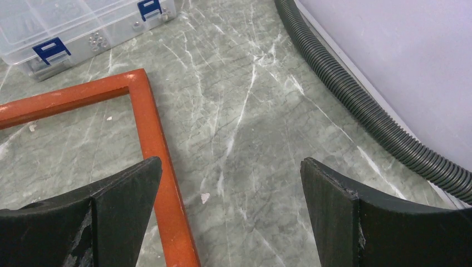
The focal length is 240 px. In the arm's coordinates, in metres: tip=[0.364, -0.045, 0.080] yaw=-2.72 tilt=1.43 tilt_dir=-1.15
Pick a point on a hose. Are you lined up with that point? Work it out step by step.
Hose: pixel (356, 105)
Where the gripper would land if lowered straight down: (235, 198)
Gap right in the image ≈ 0.120 m
Gap up in the image ≈ 0.087 m
Image right, in the arm's axes = (cos(yaw), sin(yaw)) = (cos(-2.72), sin(-2.72)) = (-0.912, -0.409)
Image up, in the arm's axes = (-sin(yaw), cos(yaw)) = (0.409, -0.912)
Move = gap right × image right + gap up × image up = 0.120 × (-0.912, -0.409) + 0.087 × (0.409, -0.912) = (-0.074, -0.128) m
Target = tip + move = (0.364, -0.045) + (-0.074, -0.128) = (0.290, -0.173) m
Length of the move = √((-0.074)² + (-0.128)²) = 0.148 m
Lined up (within 0.02 m)? 0.148 ≥ 0.02, so no
